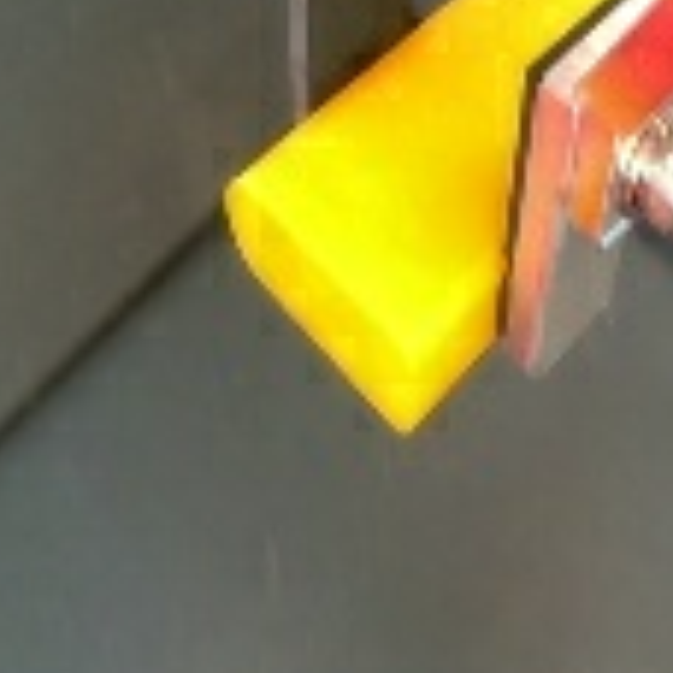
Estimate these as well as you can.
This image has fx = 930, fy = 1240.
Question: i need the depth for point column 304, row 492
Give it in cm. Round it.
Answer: 31 cm

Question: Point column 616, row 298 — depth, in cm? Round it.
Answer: 34 cm

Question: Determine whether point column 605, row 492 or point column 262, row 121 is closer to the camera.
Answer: point column 605, row 492

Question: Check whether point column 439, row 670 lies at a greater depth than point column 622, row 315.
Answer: no

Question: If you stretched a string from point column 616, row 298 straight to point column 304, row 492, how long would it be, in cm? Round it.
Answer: 13 cm

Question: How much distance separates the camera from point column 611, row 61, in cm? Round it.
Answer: 11 cm

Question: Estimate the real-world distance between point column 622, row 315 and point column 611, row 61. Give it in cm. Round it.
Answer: 23 cm

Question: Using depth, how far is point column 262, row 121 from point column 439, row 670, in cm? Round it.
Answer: 17 cm

